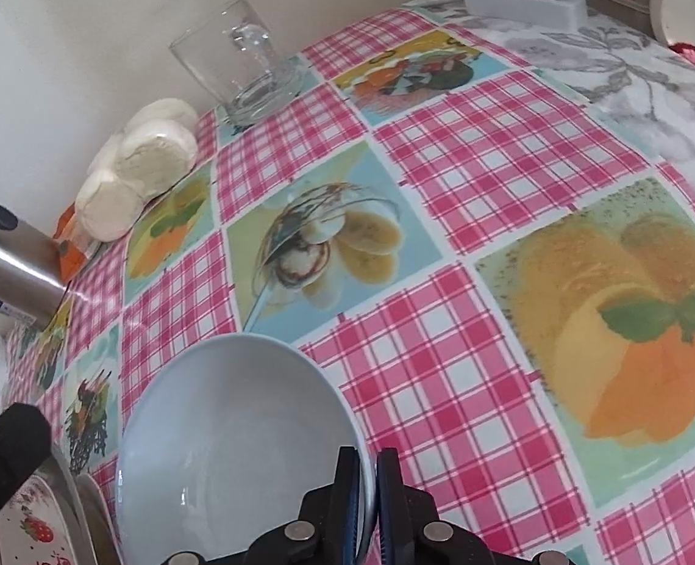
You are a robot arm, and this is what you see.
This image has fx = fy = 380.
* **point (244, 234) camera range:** 25 centimetres
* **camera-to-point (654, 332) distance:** 11 centimetres
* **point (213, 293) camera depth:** 23 centimetres
